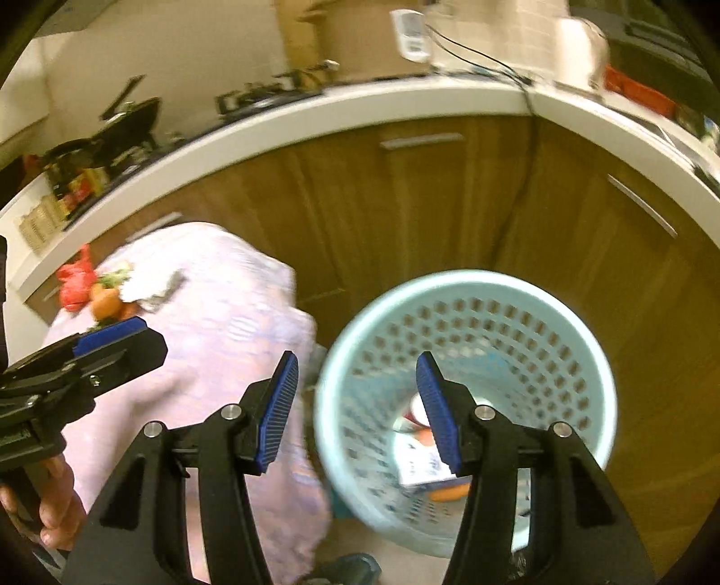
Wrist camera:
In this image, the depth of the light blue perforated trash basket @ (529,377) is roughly 29.0 centimeters.
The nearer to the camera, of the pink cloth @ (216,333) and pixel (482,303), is the pink cloth @ (216,333).
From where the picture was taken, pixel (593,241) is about 34.5 centimeters away.
